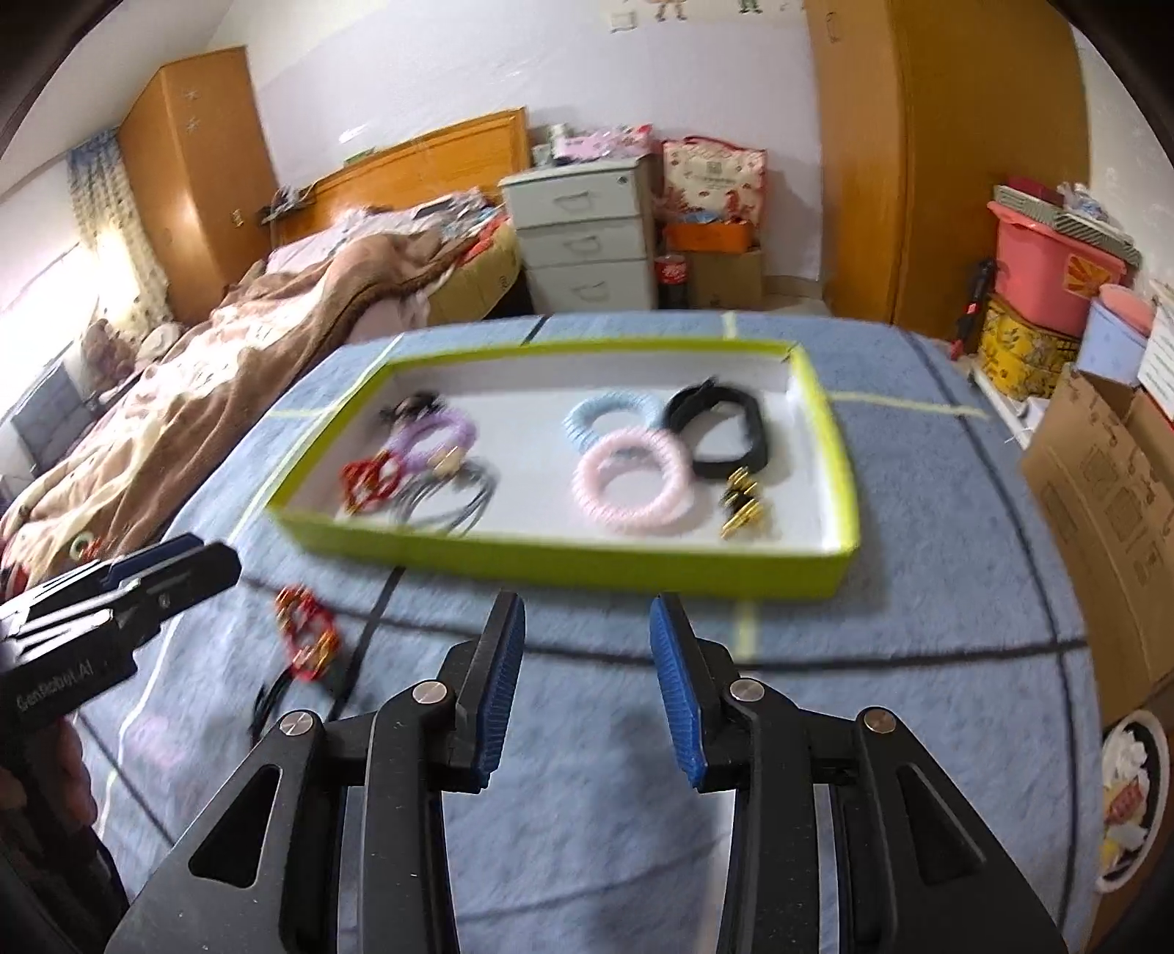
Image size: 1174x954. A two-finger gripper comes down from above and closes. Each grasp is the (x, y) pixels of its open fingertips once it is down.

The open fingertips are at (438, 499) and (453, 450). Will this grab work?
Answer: Yes

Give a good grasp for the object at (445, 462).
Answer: [[425, 456], [486, 489]]

